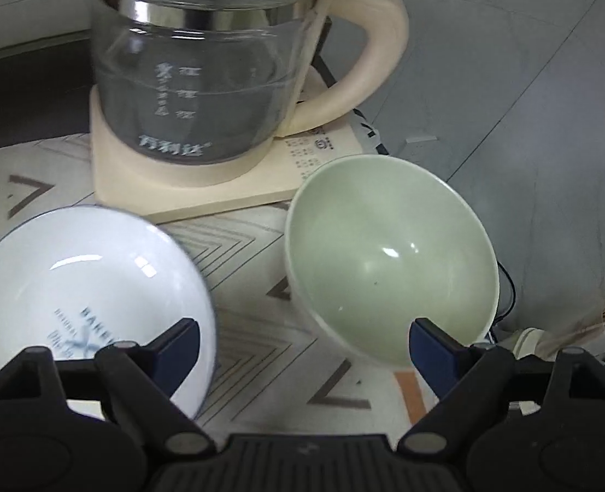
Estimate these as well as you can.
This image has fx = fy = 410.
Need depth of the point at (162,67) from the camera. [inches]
Somewhere near 7.5 inches.
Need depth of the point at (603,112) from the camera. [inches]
Somewhere near 23.5 inches.
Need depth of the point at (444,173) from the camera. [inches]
Somewhere near 38.9 inches.
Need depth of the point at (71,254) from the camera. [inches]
Somewhere near 9.8 inches.
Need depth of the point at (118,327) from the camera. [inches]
Somewhere near 9.7 inches.
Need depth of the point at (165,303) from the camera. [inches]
Somewhere near 10.1 inches.
